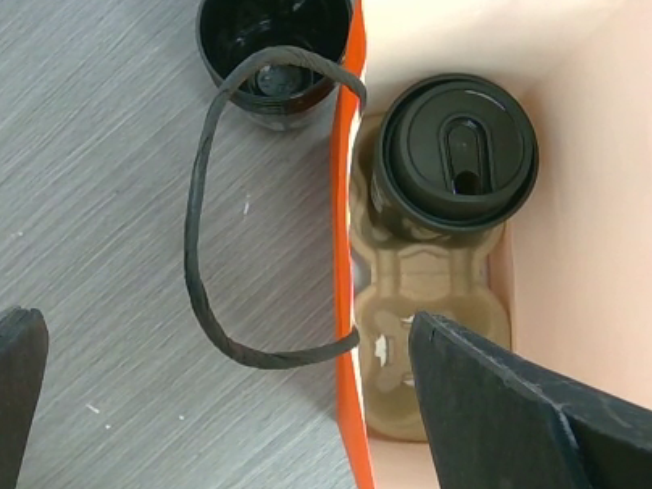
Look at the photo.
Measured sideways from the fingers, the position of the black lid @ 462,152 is 5 inches right.
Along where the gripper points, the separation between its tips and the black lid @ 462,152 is 7 inches.
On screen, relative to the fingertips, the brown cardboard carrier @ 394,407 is lower.
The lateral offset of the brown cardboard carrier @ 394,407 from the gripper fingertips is 4 inches right.
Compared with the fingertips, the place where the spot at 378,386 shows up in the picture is lower.
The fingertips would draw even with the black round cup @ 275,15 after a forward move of 12 inches.
